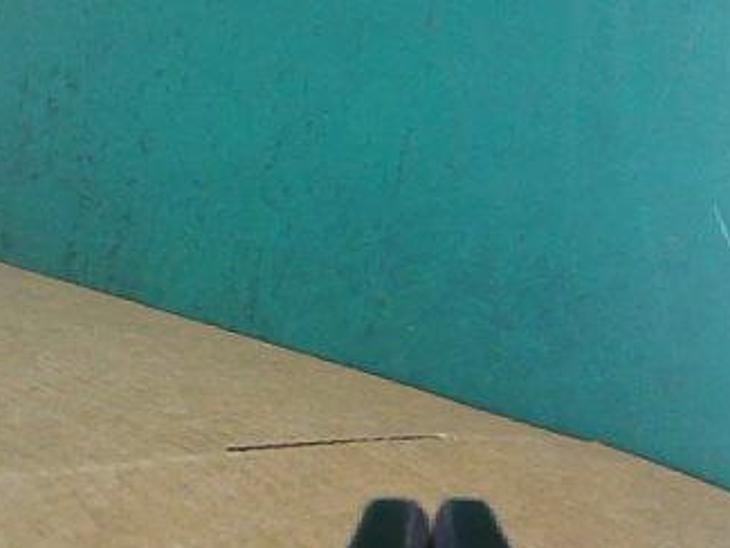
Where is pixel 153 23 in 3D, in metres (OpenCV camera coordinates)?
(-0.070, -0.084, 0.378)

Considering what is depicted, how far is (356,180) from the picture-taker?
0.32m

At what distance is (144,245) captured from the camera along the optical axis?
375 millimetres

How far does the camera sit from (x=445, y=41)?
0.30 metres

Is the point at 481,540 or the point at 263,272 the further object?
the point at 263,272

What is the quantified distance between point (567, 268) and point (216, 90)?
0.458ft

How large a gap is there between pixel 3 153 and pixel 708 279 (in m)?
0.28

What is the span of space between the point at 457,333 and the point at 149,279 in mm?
124

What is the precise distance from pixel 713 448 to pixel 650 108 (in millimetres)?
81

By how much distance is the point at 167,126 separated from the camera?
372mm

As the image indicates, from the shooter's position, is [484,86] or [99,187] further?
[99,187]

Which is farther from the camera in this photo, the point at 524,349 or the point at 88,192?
the point at 88,192

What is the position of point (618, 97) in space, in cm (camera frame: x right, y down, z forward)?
(6.2, -4.3, 26.9)

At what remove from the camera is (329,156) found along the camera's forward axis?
0.33m

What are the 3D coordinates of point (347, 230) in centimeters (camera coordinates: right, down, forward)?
(-0.5, -1.3, 32.1)

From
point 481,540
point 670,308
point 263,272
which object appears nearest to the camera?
point 481,540

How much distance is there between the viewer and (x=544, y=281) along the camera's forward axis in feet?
0.92

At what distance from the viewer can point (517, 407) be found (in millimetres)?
282

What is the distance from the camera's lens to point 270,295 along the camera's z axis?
0.34 m

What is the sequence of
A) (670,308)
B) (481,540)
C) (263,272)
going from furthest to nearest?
(263,272) > (670,308) > (481,540)

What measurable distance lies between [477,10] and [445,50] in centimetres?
1.4

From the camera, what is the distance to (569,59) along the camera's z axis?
0.914 ft

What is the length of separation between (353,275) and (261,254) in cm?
3.7
